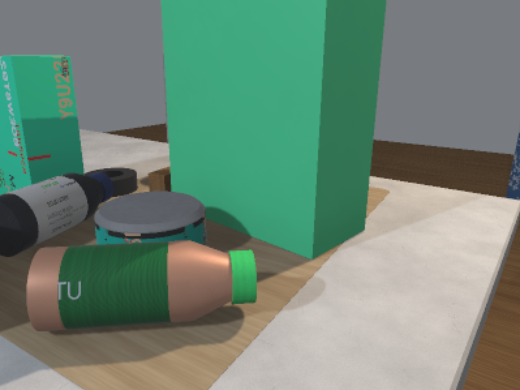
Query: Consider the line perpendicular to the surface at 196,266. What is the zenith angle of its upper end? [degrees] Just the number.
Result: 46
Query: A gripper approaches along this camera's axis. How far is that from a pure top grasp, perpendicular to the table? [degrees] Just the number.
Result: 72
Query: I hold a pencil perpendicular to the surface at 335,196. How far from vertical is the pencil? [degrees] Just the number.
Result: 90
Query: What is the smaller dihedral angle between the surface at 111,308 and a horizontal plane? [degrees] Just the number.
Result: 87
